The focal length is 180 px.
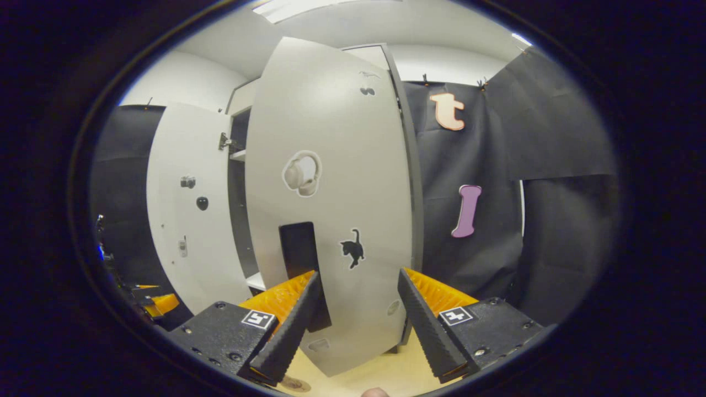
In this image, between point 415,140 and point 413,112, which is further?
point 413,112

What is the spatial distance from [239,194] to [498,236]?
118.4cm

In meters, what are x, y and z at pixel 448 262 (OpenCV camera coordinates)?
(0.503, 0.363, 0.790)

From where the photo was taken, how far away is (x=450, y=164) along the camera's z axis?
2.463ft

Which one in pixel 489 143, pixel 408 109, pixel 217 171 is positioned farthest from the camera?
pixel 489 143

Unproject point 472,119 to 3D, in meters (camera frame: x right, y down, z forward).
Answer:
(0.642, -0.511, 0.698)

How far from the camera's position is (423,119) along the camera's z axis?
2.543 ft

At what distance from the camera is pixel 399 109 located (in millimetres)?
307

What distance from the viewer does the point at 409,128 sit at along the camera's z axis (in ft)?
1.005

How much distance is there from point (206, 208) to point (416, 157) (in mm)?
524

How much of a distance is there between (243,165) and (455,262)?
1.080 metres

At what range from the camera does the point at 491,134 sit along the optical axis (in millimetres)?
673

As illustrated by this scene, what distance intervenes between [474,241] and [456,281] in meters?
0.282

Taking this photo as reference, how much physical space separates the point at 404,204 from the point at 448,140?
67.4 cm

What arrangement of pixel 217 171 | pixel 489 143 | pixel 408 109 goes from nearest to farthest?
pixel 408 109 < pixel 217 171 < pixel 489 143

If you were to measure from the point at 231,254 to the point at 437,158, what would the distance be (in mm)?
938

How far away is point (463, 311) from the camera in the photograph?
67 millimetres

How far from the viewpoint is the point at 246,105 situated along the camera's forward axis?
389 mm

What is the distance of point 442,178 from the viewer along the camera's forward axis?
76.6cm

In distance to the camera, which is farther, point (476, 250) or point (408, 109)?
point (476, 250)

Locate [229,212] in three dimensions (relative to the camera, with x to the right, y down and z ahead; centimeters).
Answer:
(-37.5, 3.3, 43.7)

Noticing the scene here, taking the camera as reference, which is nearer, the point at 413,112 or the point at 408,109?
the point at 408,109

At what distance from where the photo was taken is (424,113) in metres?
0.773
